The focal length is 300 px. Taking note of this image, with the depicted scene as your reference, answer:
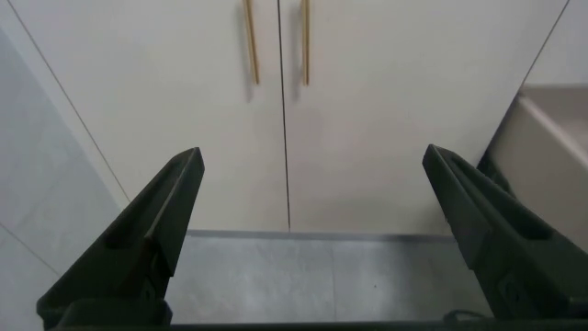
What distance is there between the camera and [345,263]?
0.82 metres

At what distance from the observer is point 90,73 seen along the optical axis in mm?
504

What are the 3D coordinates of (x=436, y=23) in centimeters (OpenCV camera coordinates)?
(21.1, -21.2, 43.3)

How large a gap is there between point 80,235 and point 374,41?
68.5 cm

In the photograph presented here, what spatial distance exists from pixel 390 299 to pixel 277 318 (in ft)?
0.94

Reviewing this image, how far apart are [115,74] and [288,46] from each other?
300mm

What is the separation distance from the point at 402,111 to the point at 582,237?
30.8cm

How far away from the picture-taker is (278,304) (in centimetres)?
74.8

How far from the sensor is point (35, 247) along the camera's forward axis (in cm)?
52.9

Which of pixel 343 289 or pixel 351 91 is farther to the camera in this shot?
pixel 343 289

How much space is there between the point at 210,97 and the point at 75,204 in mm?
372

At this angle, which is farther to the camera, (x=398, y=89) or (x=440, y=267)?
(x=440, y=267)

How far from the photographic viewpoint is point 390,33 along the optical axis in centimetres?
44.4

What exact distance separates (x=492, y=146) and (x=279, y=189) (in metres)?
0.45

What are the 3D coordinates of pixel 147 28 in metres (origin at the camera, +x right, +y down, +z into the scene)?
(-0.220, -0.212, 0.451)

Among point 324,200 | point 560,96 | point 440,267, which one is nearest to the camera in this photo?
point 560,96

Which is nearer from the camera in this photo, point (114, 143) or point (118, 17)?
point (118, 17)

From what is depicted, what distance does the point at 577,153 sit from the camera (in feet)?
1.35

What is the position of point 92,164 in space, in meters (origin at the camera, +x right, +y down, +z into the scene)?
(-0.433, -0.010, 0.643)

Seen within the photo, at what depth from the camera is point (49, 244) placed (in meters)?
0.56

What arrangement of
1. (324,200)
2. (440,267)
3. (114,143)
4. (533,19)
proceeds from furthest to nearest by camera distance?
(440,267) → (324,200) → (114,143) → (533,19)

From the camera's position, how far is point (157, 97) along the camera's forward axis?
0.53 m

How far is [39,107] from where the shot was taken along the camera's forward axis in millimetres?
526
